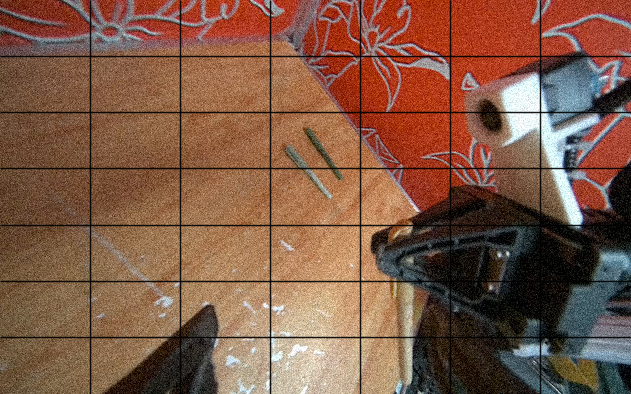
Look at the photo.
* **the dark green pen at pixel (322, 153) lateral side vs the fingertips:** right
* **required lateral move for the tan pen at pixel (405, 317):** right
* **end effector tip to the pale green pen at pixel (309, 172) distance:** 38.2 centimeters
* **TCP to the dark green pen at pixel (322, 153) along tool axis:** 43.2 centimeters
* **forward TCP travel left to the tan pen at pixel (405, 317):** 4.1 centimeters
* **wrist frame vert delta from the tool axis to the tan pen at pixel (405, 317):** down 6.0 centimeters
